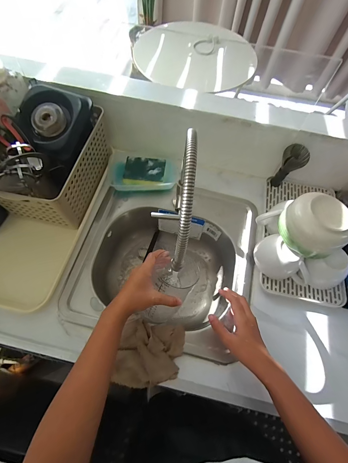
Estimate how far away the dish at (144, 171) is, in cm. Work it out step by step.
Edge pixels: (111, 173), (177, 176)
Physical size ≈ 16.5 cm
Size in pixels = sqrt((177 - 111)^2 + (176 - 173)^2) = 66 px
Focal length ≈ 240 px
Distance = focal length * physical size / size in pixels = 240 * 16.5 / 66 = 60.0 cm
